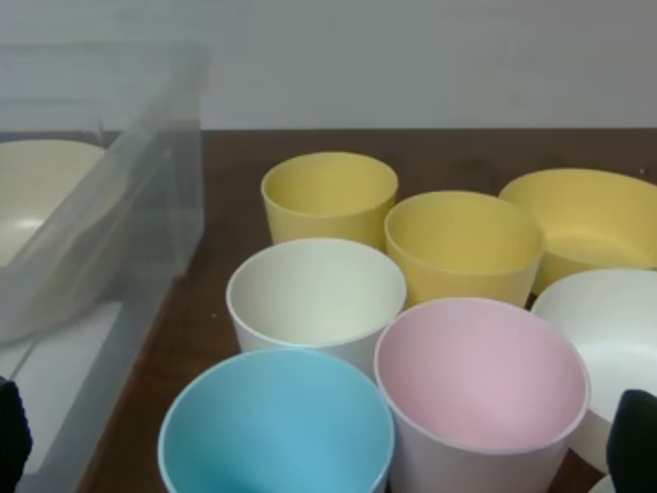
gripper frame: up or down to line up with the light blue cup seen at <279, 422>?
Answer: For pointing at the light blue cup seen at <279, 422>, the required vertical shift in the tool frame is down.
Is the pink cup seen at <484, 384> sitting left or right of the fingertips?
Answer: Right!
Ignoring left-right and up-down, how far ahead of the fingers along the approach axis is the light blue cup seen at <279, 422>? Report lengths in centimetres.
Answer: The light blue cup seen at <279, 422> is 11.5 centimetres ahead.
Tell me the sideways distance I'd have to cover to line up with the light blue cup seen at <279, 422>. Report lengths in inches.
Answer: From here, 0.5 inches left.
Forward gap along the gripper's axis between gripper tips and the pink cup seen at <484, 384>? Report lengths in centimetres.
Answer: Close to 13.5 centimetres.
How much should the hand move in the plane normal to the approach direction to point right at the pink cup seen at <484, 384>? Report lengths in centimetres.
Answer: The alignment correction needed for the pink cup seen at <484, 384> in the gripper's frame is 7.4 centimetres right and 10.4 centimetres down.
